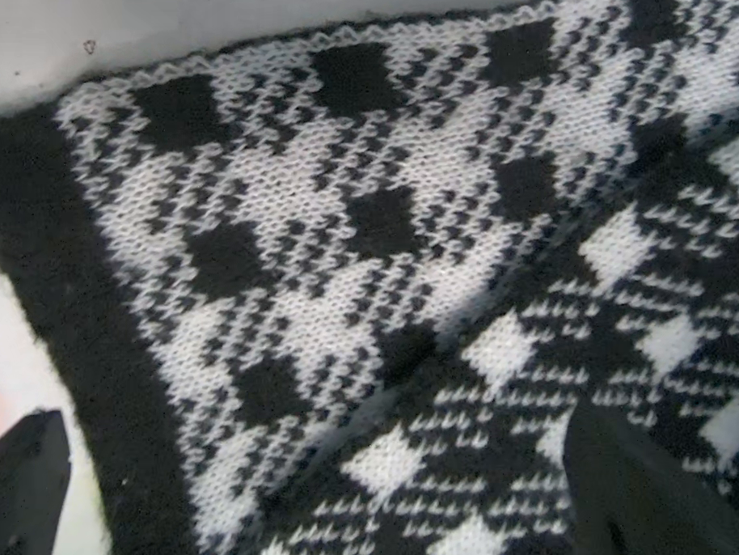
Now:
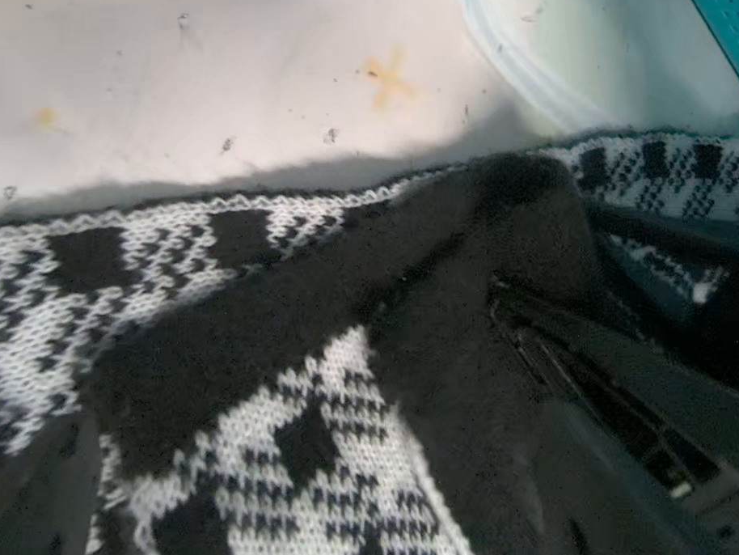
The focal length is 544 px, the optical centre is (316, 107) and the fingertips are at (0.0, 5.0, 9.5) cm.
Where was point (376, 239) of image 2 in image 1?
[533, 69]
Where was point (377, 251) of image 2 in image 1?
[536, 85]
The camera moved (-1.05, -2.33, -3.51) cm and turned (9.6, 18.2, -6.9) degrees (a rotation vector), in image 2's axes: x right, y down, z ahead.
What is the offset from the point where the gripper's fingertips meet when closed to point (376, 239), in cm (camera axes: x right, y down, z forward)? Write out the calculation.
Match in image 1: (533, 69)
Lens distortion: small, but non-square pixels can throw off triangulation
Estimated depth ~ 18.8 cm
Right of the camera ~ 2.1 cm
Down from the camera ~ 4.3 cm
Offset = (right, down, depth) - fingertips = (2.1, 4.3, 18.8) - (0.0, 5.0, 9.5) = (2.1, -0.7, 9.3) cm
Would closing now pinch that exact spot? no
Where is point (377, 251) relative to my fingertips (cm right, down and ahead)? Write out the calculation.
Match in image 1: (536, 85)
Lens distortion: small, but non-square pixels can throw off triangulation
Estimated depth ~ 18.8 cm
Right of the camera ~ 2.1 cm
Down from the camera ~ 4.6 cm
Offset = (right, down, depth) - fingertips = (2.1, 4.6, 18.8) - (0.0, 5.0, 9.5) = (2.1, -0.4, 9.3) cm
Would closing now pinch that exact spot? no
